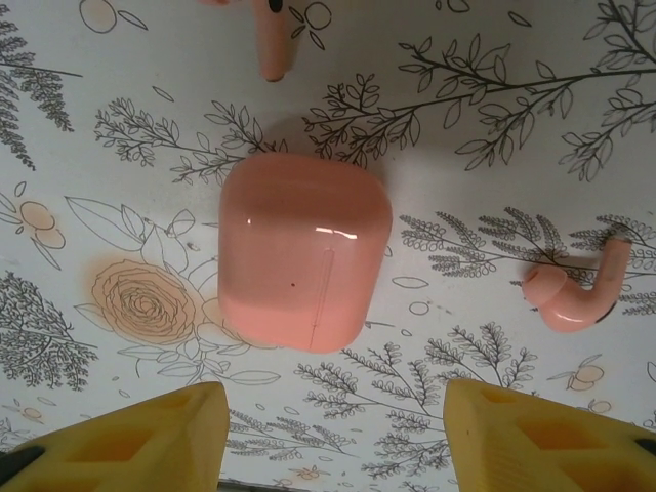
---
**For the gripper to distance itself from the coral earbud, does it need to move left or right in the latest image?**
left

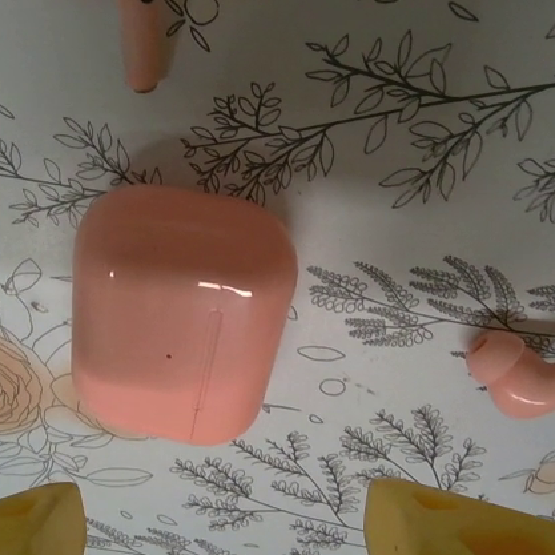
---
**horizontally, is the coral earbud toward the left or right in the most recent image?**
right

